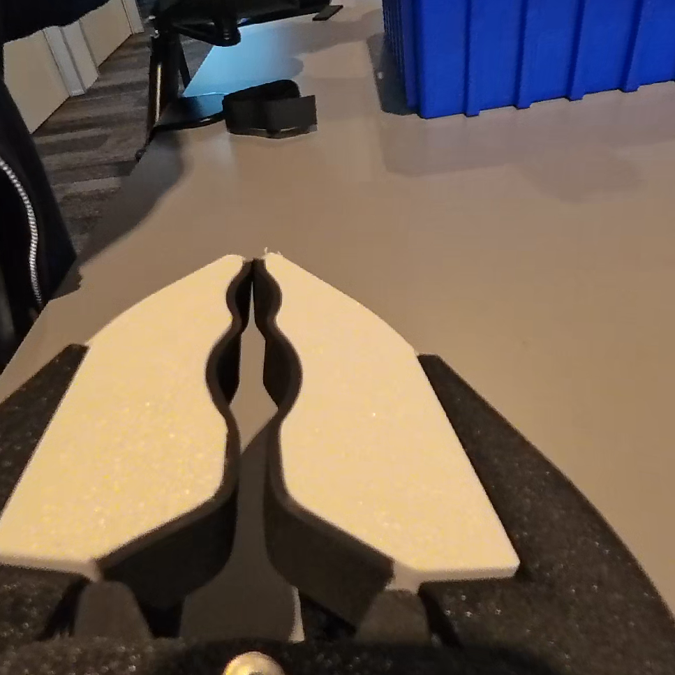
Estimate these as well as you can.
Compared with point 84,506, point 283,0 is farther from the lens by 380 millimetres.
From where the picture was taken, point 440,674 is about 56 millimetres away.
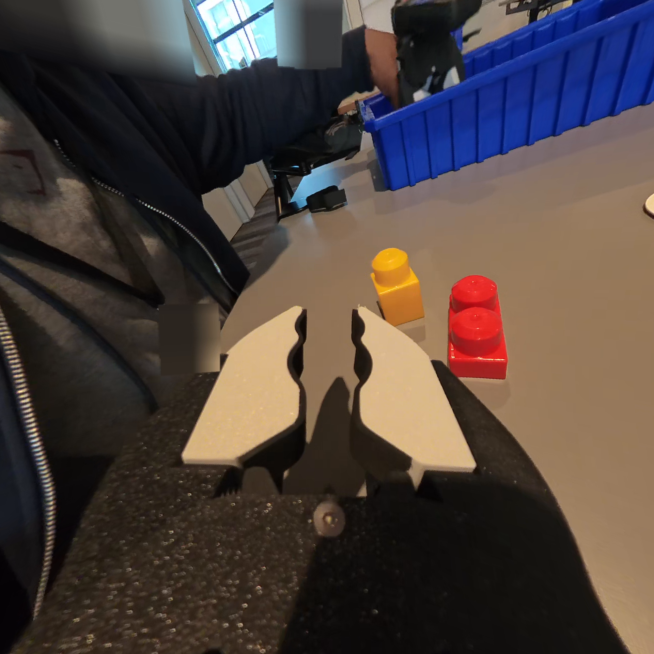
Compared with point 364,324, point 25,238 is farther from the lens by 73 millimetres.
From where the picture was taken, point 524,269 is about 228 millimetres away.
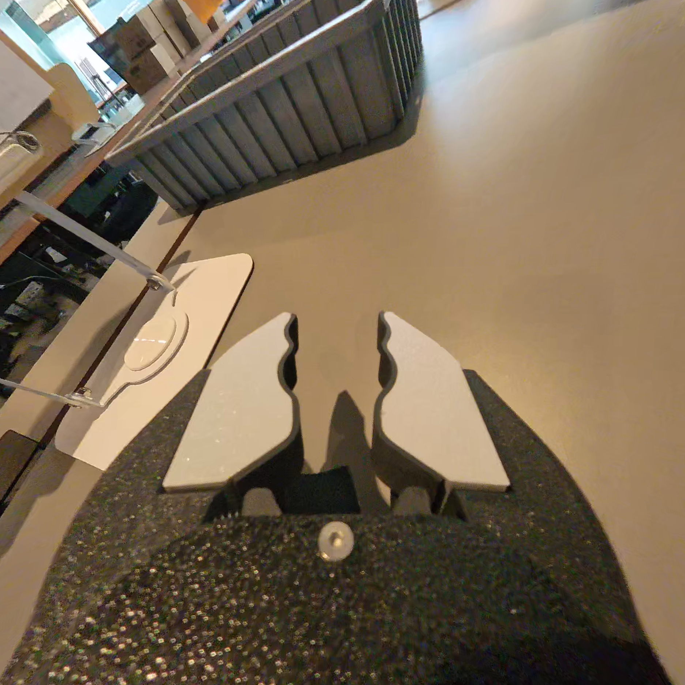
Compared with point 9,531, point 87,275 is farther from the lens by 2684 millimetres.
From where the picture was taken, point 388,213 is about 254 millimetres away.
